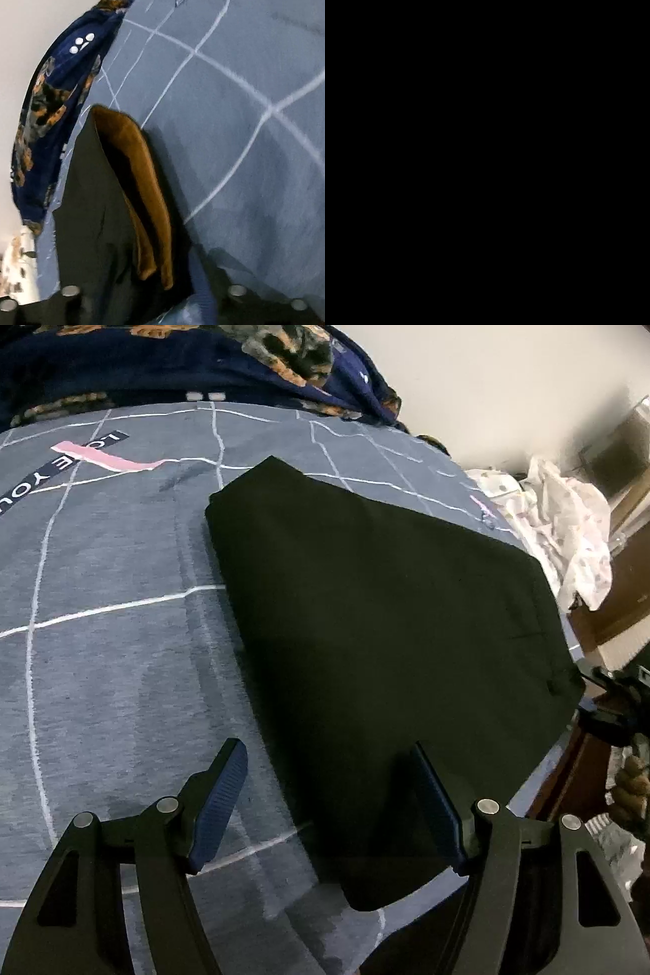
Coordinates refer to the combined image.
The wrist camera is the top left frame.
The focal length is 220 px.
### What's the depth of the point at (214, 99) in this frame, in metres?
Estimated at 0.160 metres.

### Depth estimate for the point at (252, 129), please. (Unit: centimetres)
12.7 centimetres from the camera.

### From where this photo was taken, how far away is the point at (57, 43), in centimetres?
That's 48.9 centimetres.

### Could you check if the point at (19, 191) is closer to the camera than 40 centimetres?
no

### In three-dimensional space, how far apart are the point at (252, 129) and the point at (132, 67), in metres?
About 0.246 metres apart.

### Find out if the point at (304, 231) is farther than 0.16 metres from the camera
no

